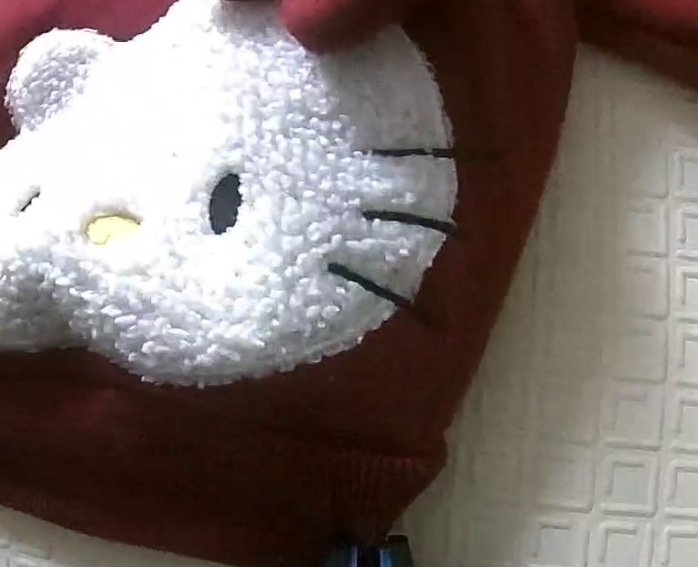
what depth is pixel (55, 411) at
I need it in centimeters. 17.0 centimeters
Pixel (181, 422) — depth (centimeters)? 16.0 centimeters
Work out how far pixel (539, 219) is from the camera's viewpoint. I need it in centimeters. 17.6 centimeters
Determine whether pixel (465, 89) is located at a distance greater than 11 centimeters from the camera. Yes
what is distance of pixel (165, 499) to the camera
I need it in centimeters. 16.8 centimeters
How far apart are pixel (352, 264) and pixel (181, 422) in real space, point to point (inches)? 2.2 inches
